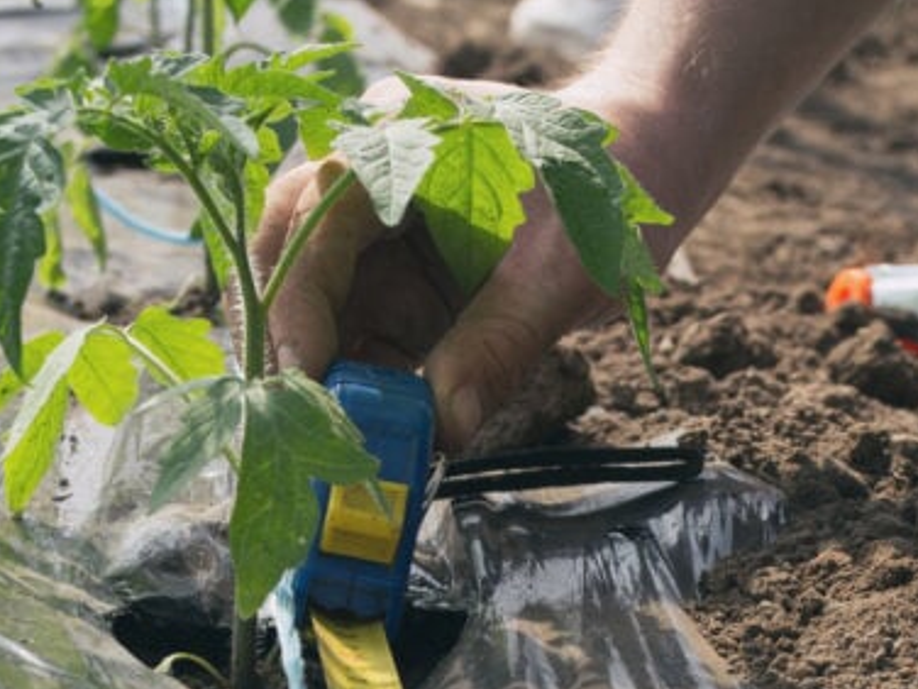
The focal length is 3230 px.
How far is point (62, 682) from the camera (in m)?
0.76
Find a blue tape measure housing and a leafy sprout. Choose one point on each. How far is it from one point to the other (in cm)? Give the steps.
Blue tape measure housing: at (365, 519), depth ≈ 80.9 cm
Leafy sprout: at (228, 162), depth ≈ 78.4 cm
Difference across the image ≈ 9.1 cm
Depth difference = 80.9 − 78.4 = 2.5 cm
Straight-line distance = √(difference across the image² + depth difference²) = √(9.1² + 2.5²) = 9.4 cm
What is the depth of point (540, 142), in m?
0.74
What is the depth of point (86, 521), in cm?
85.9
